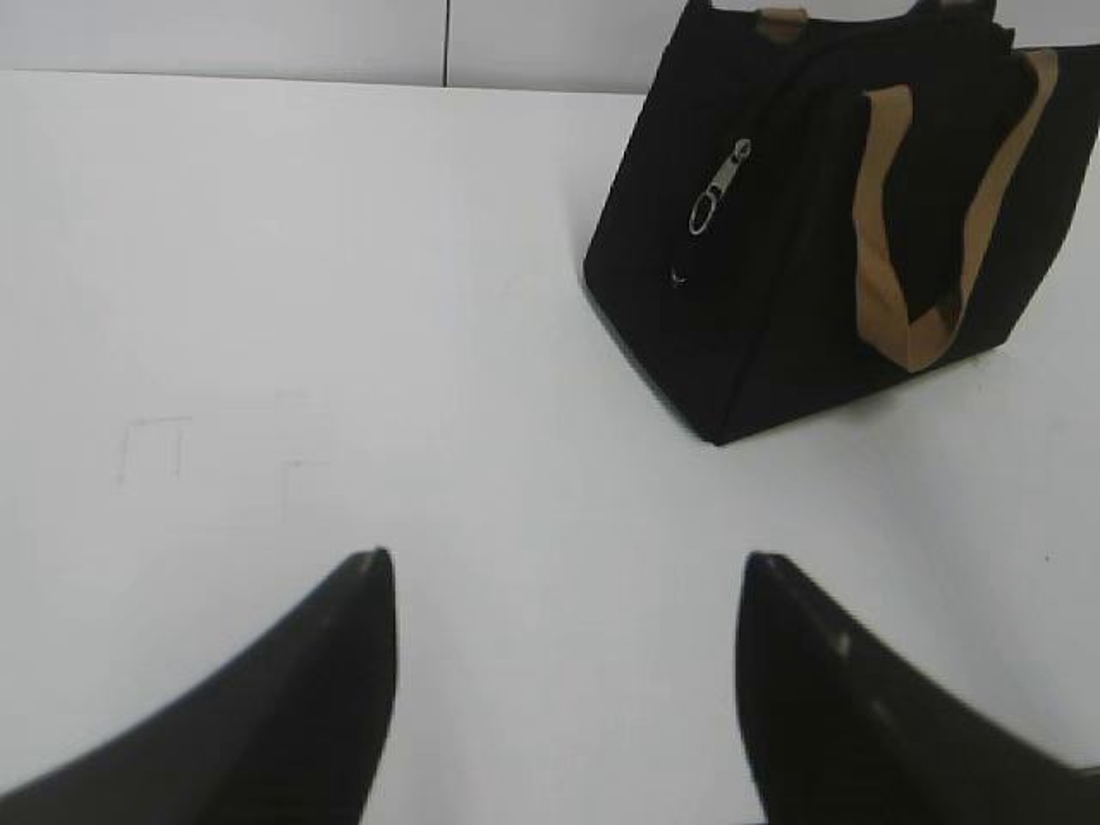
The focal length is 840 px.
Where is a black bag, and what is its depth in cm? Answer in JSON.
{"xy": [755, 293], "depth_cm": 38.5}
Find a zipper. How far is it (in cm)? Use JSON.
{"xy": [719, 184], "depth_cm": 37.8}
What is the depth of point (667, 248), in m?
0.428
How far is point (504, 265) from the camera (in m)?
0.557
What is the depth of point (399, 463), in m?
0.437
